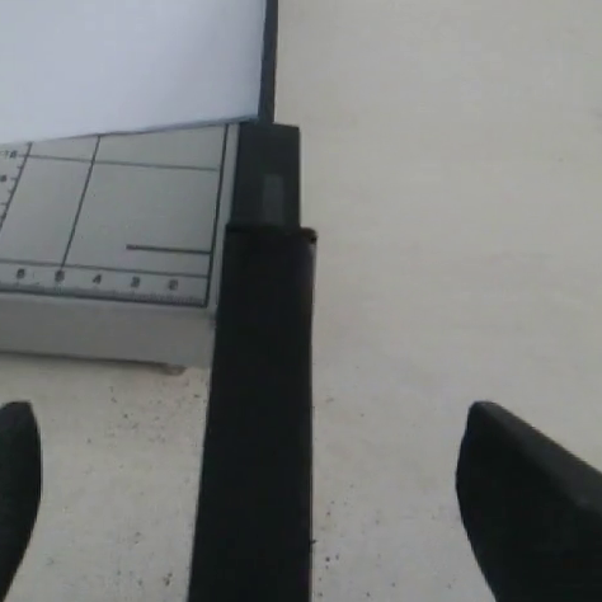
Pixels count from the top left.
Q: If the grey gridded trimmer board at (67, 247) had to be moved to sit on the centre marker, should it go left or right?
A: Right
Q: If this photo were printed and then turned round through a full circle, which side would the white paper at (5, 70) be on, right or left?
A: Left
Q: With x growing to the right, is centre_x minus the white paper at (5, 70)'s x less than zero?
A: No
